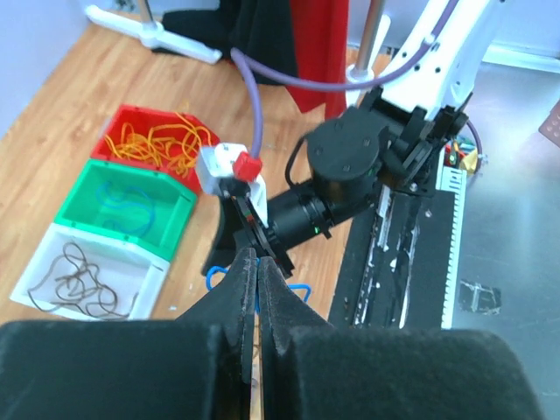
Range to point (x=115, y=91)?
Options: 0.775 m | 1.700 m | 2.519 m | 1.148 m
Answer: 0.775 m
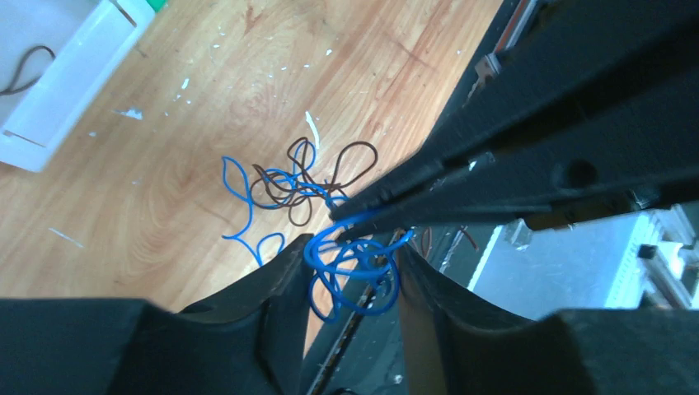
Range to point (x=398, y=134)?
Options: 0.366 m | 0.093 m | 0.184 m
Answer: 0.366 m
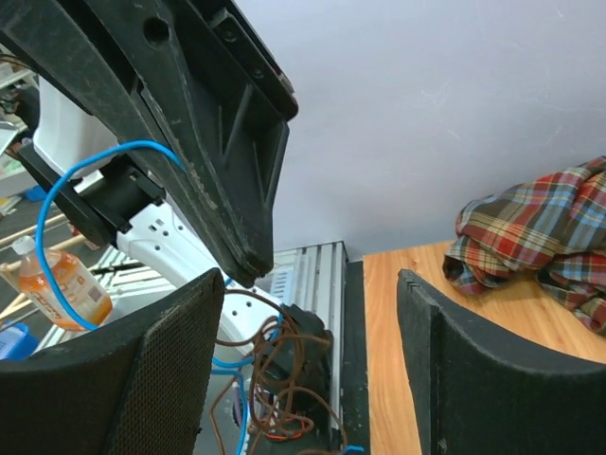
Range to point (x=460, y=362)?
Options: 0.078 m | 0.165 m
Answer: 0.078 m
